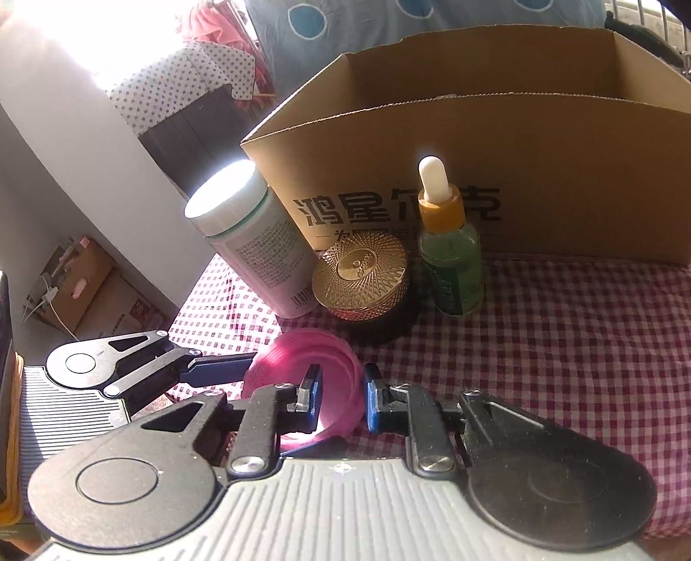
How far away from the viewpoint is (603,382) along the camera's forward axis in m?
0.119

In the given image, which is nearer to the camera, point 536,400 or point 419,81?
point 536,400

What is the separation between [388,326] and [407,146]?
96 millimetres

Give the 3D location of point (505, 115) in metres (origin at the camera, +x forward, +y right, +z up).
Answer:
(0.117, 0.073, 0.082)

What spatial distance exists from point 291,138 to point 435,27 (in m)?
1.379

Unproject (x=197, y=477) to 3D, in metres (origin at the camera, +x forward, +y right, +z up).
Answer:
(0.051, -0.028, -0.035)

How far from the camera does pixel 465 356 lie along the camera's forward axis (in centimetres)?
16.0

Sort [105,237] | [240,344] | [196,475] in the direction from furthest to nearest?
[105,237], [240,344], [196,475]

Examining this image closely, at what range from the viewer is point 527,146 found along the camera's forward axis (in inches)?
4.94

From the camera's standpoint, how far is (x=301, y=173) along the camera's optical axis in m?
0.193

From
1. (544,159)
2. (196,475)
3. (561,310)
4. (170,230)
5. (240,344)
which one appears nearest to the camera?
(196,475)

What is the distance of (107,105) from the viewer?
589 millimetres

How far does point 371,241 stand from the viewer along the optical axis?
0.602ft

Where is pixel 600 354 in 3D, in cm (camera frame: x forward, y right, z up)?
(12.6, 13.2, -3.0)

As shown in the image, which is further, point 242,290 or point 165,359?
point 242,290

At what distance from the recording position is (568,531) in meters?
0.032

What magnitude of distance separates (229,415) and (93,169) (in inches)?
35.01

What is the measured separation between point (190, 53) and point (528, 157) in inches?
47.60

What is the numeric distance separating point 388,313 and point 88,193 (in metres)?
0.858

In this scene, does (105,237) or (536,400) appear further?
(105,237)

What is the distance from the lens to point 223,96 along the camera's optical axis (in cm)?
97.5

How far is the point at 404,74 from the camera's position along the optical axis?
281mm

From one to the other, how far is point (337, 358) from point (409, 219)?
10.1 cm
